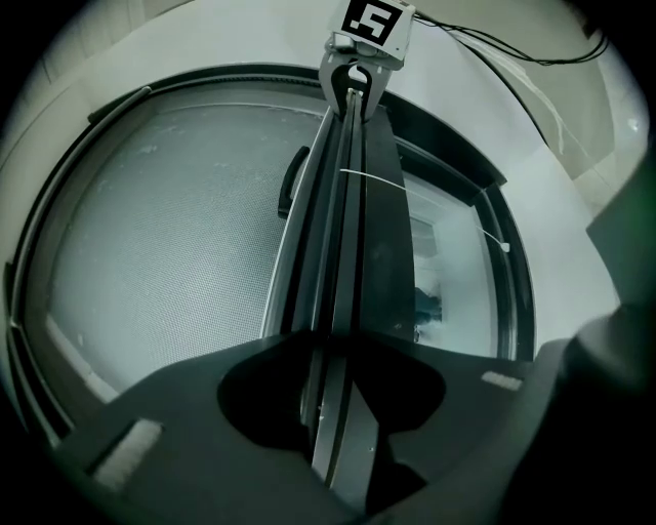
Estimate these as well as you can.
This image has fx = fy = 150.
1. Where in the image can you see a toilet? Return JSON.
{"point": null}
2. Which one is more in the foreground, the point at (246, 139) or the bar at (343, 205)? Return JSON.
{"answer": "bar at (343, 205)"}
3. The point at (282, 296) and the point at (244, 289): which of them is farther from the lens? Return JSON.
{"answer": "point at (244, 289)"}
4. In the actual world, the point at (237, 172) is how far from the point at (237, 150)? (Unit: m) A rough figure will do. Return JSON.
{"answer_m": 0.07}
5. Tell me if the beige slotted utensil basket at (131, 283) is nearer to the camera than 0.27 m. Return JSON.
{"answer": null}
